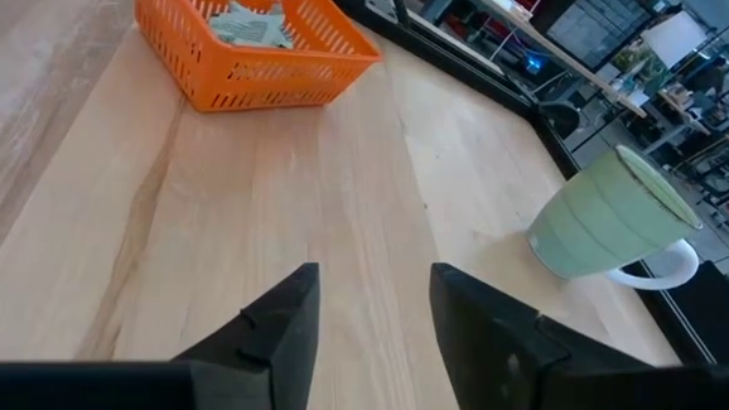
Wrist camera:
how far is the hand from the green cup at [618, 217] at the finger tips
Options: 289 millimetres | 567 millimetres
289 millimetres
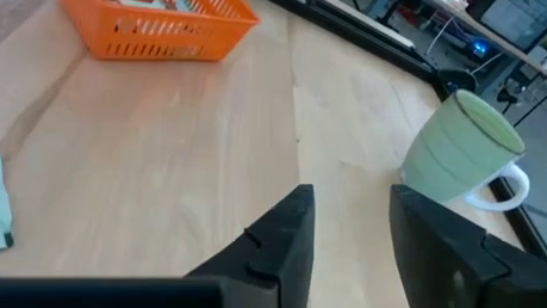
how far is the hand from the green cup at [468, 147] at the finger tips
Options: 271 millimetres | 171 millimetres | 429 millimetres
271 millimetres
